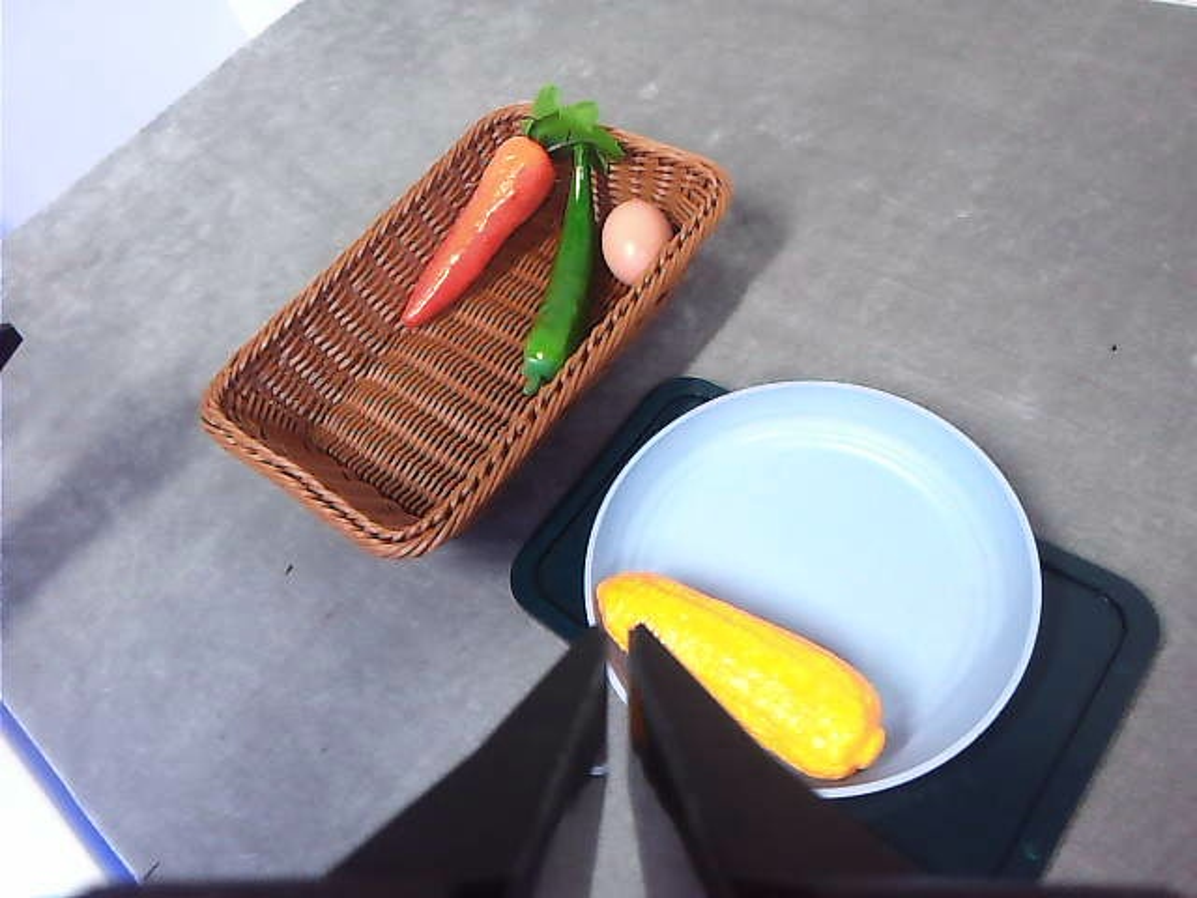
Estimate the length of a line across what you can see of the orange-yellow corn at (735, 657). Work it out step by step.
Real span ≈ 13.1 cm
Edges: (618, 577), (878, 755)
Span in pixels = √((878 − 618)² + (755 − 577)²) = 315 px
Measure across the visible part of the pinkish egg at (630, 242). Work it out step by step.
Real span ≈ 4.9 cm
Edges: (611, 271), (656, 204)
Span in pixels = √((656 − 611)² + (271 − 204)²) = 81 px
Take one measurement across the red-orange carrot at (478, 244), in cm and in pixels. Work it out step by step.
Real span ≈ 12.6 cm
Edges: (433, 318), (540, 145)
Span in pixels = √((540 − 433)² + (318 − 145)²) = 203 px
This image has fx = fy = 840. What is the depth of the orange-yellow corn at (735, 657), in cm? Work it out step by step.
Distance = focal length × real span / span in pixels = 840 × 13.1 / 315 = 34.9 cm
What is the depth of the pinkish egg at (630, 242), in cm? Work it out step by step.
Distance = focal length × real span / span in pixels = 840 × 4.9 / 81 = 50.8 cm
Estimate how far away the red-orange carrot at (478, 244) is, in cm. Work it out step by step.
Distance = focal length × real span / span in pixels = 840 × 12.6 / 203 = 52.1 cm
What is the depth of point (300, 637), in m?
0.454
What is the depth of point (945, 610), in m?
0.379
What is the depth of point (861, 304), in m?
0.491
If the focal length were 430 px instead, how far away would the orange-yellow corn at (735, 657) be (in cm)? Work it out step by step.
Distance = focal length × real span / span in pixels = 430 × 13.1 / 315 = 17.9 cm
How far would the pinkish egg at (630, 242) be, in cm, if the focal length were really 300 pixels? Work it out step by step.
Distance = focal length × real span / span in pixels = 300 × 4.9 / 81 = 18.1 cm
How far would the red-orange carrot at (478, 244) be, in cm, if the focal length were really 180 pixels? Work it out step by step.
Distance = focal length × real span / span in pixels = 180 × 12.6 / 203 = 11.2 cm
